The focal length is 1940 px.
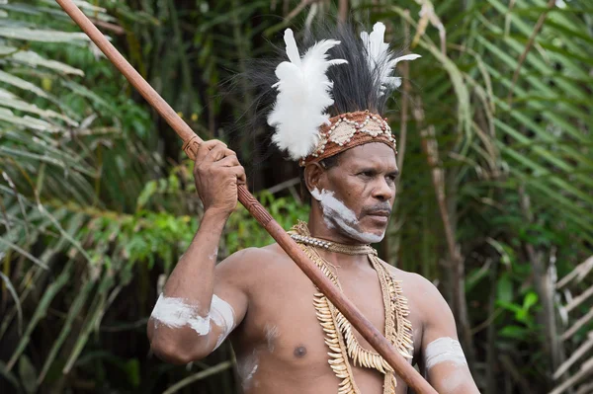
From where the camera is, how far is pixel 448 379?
201 inches

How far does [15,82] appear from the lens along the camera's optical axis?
6.34 metres

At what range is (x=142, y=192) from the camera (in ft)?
29.5

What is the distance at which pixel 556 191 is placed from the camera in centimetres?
967

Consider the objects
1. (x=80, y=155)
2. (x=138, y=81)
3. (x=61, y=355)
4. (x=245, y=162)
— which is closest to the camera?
(x=138, y=81)

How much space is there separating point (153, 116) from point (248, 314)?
6240mm

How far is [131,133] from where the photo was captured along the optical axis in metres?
10.1

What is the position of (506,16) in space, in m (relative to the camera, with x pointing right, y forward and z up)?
(0.97, 8.96, 0.83)

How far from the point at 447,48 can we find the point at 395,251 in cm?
107

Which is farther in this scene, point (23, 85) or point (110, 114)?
point (110, 114)

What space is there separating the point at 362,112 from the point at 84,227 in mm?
3805

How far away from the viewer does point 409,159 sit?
912 centimetres

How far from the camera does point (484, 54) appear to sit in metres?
10.6

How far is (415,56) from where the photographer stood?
5516 millimetres

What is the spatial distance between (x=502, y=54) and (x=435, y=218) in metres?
0.88

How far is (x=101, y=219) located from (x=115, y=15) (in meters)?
1.44

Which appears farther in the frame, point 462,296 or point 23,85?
point 462,296

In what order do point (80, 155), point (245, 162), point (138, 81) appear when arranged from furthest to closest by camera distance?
point (80, 155), point (245, 162), point (138, 81)

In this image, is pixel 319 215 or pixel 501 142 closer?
pixel 319 215

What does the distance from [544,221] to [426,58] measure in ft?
5.23

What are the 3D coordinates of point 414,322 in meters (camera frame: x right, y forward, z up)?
(0.32, 5.30, -0.34)

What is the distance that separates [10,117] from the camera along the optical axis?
6.11 metres

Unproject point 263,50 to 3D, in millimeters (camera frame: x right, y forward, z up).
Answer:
(-192, 11234, 846)
